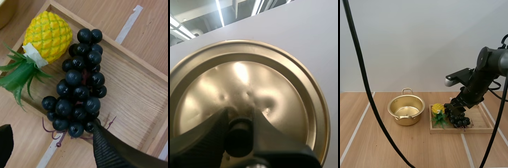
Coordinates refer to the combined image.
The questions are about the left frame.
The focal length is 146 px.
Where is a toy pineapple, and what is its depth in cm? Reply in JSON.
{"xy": [48, 35], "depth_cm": 17.4}
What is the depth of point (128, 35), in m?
0.247
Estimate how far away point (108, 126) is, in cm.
23.0
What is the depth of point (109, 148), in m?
0.079
